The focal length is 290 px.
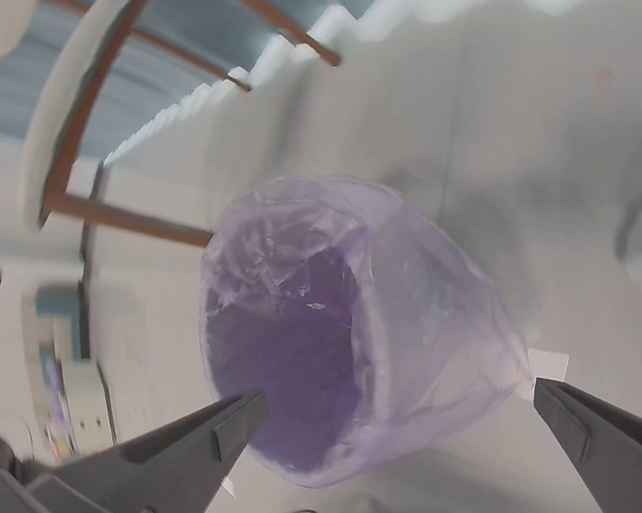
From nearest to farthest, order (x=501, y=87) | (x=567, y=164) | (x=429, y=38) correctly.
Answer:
(x=567, y=164) < (x=501, y=87) < (x=429, y=38)

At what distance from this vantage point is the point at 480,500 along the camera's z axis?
298 mm

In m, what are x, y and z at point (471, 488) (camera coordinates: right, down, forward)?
(0.192, 0.342, 0.310)

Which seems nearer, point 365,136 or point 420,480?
point 420,480

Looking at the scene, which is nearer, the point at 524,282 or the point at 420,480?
the point at 524,282

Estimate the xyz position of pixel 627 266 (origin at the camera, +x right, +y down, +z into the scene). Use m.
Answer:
(0.337, 0.014, 0.206)

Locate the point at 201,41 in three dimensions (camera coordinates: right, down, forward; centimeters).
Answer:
(-33.6, -53.0, 63.9)

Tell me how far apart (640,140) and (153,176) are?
1.737 m

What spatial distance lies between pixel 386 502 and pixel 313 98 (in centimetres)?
81.2

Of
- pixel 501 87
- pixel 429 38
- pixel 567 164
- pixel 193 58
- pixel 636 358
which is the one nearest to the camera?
pixel 636 358

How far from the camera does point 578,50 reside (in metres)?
0.246

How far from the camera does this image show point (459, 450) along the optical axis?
0.331 m

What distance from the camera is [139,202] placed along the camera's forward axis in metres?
1.538

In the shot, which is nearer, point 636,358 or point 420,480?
point 636,358

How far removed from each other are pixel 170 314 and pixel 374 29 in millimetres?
1051

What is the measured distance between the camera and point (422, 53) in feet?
1.412

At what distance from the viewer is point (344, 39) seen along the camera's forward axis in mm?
576

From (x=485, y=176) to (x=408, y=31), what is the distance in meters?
0.358

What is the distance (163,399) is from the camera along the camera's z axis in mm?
1062

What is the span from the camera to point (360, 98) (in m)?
0.516

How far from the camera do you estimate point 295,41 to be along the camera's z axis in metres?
0.681

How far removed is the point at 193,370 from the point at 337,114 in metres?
0.810

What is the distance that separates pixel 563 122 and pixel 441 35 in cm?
28.4
